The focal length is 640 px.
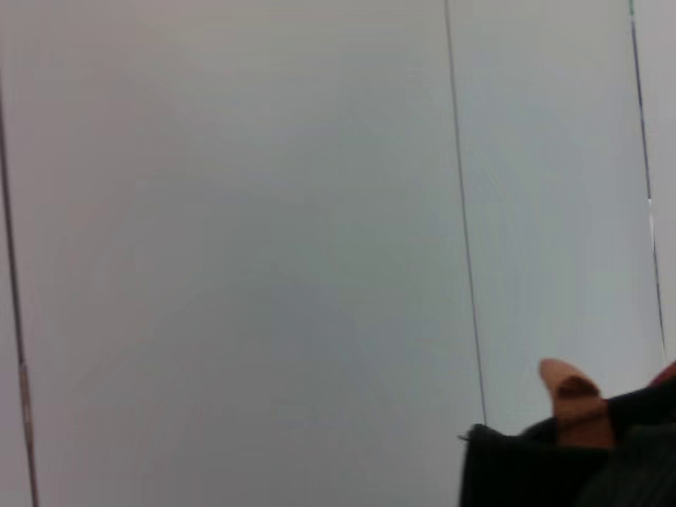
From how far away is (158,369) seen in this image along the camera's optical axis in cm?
37.3

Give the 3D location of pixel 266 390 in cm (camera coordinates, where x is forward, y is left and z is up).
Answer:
(42.2, 4.2, -8.8)

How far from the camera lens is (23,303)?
32.9 centimetres

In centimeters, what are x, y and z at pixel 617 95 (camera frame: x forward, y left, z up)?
(75.6, -33.3, 18.7)

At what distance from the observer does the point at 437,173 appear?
0.54 m

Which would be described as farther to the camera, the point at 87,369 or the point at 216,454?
the point at 216,454

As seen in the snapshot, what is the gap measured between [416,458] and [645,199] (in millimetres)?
486

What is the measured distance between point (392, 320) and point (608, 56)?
0.46 metres

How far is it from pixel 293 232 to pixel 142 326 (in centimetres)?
12.3

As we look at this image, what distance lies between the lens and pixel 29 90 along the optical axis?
332mm

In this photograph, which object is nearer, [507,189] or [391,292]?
[391,292]

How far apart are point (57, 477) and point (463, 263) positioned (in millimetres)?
359

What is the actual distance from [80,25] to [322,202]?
18.9 cm

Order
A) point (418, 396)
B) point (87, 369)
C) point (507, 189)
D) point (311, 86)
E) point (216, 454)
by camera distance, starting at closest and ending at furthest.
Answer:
point (87, 369) → point (216, 454) → point (311, 86) → point (418, 396) → point (507, 189)

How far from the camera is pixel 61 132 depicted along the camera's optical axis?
1.123 ft

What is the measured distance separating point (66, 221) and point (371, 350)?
9.46 inches

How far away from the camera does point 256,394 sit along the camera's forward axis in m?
0.42

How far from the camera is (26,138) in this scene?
1.086 feet

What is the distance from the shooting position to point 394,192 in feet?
1.67

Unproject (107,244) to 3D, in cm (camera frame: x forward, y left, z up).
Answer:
(35.6, 12.3, 0.6)

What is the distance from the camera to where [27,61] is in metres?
0.33

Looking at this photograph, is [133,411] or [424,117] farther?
[424,117]

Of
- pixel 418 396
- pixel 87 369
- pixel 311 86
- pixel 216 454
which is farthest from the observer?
pixel 418 396
